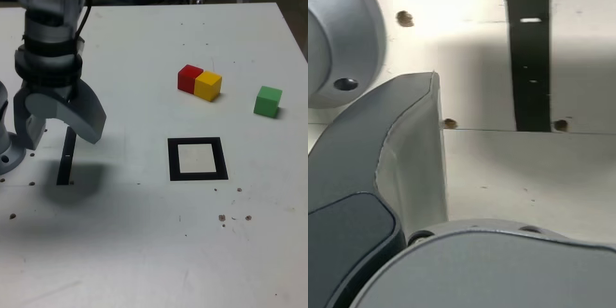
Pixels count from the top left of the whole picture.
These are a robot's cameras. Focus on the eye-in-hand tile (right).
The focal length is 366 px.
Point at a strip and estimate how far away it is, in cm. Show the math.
Pixel: (524, 7)
Opposite edges: (507, 9), (549, 8)
Span in the image = √((549 - 507)² + (9 - 8)²) = 42 px
Actual span ≈ 1.9 cm
Distance from the camera = focal length · actual span / span in the image = 366 · 1.9 / 42 = 16.6 cm
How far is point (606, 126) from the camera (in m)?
0.196
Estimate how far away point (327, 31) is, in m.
0.175
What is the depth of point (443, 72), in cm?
20.1
